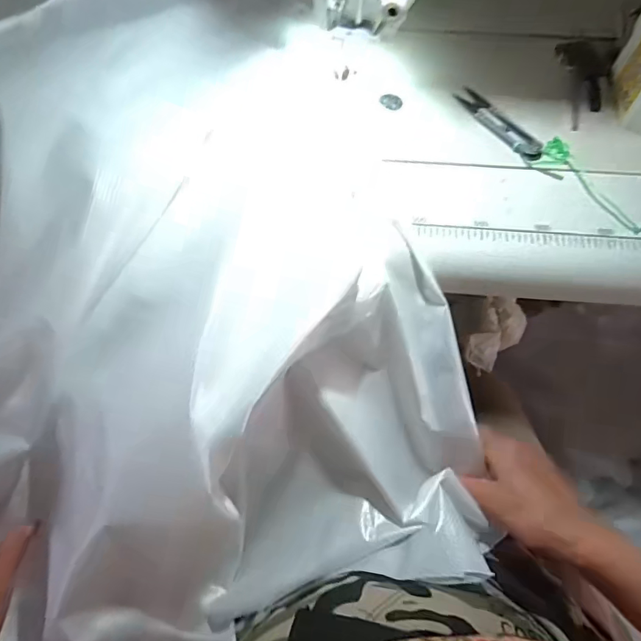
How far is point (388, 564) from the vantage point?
361 mm

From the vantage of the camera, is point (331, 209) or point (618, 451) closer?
point (331, 209)

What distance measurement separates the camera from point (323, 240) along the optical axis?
14.56 inches

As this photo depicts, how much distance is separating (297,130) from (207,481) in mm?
286

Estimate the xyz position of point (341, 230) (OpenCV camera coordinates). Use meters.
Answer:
(0.017, -0.071, 0.376)

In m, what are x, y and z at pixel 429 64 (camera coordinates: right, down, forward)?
(0.104, -0.243, 0.454)

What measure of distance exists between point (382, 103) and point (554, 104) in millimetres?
158

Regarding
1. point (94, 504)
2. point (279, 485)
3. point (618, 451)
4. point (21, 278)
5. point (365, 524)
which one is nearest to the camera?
point (94, 504)

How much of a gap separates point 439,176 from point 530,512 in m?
0.270

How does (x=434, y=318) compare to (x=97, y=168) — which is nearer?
(x=97, y=168)

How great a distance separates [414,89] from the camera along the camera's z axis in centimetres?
44.4

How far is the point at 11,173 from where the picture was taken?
322mm

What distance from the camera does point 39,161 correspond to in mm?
321

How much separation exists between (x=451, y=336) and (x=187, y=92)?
11.14 inches

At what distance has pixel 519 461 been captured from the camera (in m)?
0.372

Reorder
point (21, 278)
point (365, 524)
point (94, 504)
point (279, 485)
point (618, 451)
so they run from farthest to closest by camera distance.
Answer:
point (618, 451) → point (279, 485) → point (365, 524) → point (21, 278) → point (94, 504)

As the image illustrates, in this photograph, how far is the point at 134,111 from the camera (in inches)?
13.65

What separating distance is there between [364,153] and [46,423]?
0.330 m

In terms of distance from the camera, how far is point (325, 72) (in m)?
0.436

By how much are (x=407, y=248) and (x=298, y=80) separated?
187 millimetres

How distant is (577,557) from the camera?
1.045 feet

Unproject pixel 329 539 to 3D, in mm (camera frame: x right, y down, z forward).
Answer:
(7, 179, 390)
